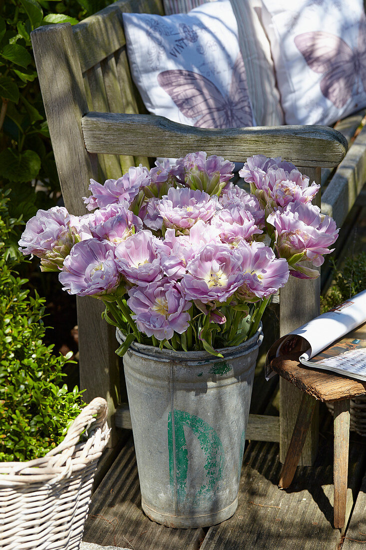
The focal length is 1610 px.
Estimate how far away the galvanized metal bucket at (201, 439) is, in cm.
315.0
